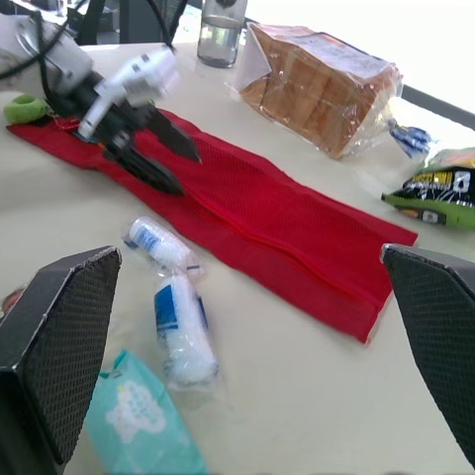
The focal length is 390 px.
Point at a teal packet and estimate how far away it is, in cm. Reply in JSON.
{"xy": [135, 426], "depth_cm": 22.7}
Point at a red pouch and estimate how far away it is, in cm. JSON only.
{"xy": [309, 246], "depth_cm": 39.4}
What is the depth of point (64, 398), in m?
0.07
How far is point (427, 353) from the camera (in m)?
0.08
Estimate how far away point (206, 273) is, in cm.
35.1
